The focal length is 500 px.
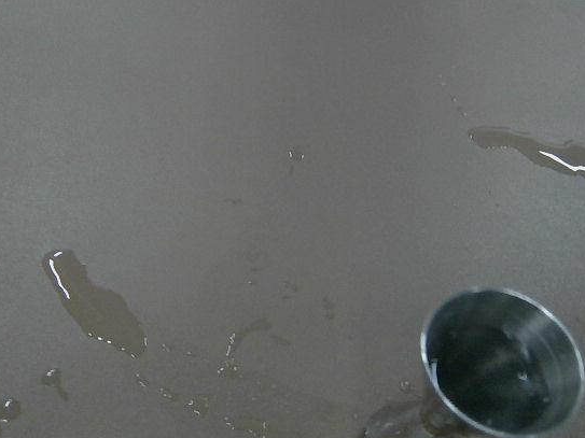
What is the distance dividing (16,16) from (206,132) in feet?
0.689

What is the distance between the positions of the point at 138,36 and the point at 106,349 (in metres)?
0.257

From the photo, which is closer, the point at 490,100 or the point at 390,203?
the point at 390,203

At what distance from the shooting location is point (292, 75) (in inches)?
14.99

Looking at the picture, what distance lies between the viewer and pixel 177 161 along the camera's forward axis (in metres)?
0.332

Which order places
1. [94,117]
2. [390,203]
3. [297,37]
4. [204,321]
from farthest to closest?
[297,37], [94,117], [390,203], [204,321]

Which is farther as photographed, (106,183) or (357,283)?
(106,183)

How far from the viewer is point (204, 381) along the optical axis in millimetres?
254

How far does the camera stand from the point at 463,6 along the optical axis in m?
0.435

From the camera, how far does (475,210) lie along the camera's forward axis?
31.7 cm

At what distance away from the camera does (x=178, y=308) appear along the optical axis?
27.6cm

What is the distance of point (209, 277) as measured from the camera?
28.7cm

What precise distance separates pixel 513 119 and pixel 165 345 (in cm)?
28.3

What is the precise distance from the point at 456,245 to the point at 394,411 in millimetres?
107

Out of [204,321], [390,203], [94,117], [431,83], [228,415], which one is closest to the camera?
[228,415]

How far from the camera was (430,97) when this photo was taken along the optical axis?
0.372m

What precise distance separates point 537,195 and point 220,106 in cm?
22.5

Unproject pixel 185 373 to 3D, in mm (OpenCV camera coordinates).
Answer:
(-54, 79, 256)

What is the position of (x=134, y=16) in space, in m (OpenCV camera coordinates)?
(-0.132, -0.169, 0.414)

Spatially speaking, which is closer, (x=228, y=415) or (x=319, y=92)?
(x=228, y=415)

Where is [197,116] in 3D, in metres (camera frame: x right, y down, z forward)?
(-0.067, -0.073, 0.355)

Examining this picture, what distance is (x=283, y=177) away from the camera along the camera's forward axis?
1.075 feet

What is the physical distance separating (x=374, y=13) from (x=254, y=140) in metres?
0.176
